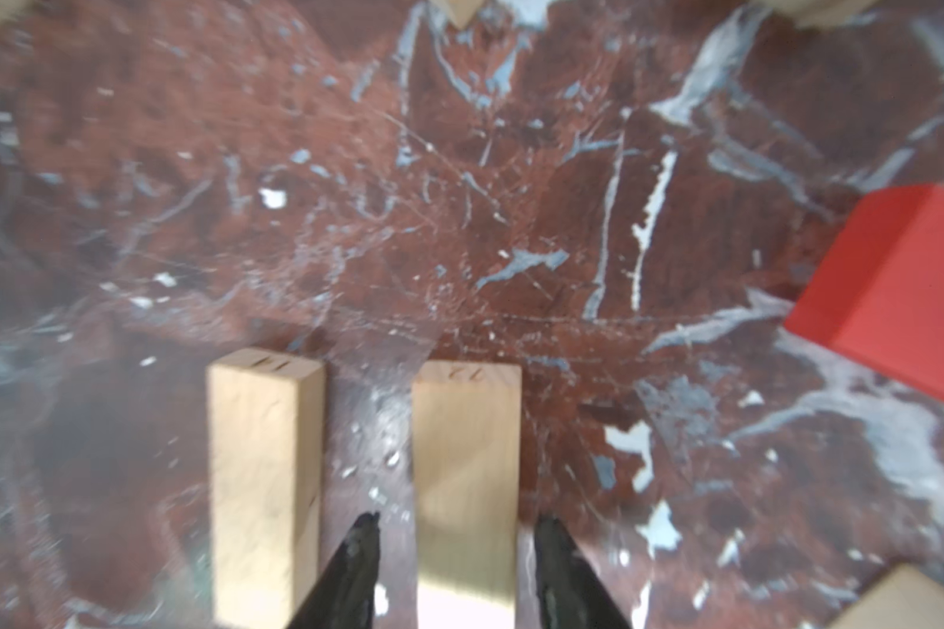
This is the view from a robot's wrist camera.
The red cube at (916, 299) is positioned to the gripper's right.
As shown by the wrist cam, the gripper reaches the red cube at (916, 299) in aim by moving up.
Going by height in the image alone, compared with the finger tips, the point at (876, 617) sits lower.
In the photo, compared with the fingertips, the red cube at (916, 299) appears higher.
